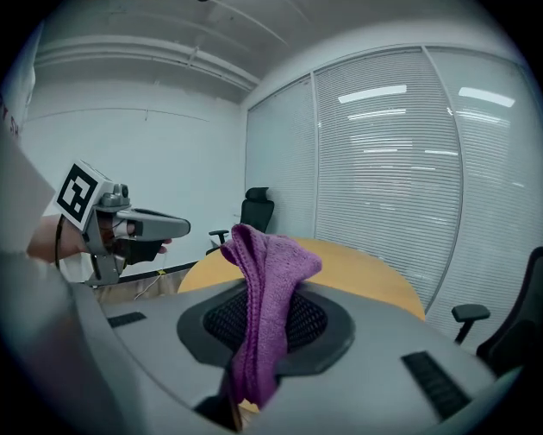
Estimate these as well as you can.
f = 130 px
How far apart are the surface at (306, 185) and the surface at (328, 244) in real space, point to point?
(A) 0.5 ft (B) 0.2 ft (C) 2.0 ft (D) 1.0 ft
(C) 2.0 ft
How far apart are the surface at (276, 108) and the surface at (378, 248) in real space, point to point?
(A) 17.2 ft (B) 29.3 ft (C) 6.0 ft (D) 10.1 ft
(C) 6.0 ft
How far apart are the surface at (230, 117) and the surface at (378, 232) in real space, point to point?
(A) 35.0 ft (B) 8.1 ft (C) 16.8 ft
(B) 8.1 ft
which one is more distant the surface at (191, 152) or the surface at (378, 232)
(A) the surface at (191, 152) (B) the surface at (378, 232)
(A) the surface at (191, 152)
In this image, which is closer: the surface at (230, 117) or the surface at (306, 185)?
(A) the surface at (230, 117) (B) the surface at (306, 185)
(B) the surface at (306, 185)
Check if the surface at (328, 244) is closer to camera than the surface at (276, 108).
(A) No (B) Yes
(B) Yes
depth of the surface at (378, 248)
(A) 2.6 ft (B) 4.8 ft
(A) 2.6 ft
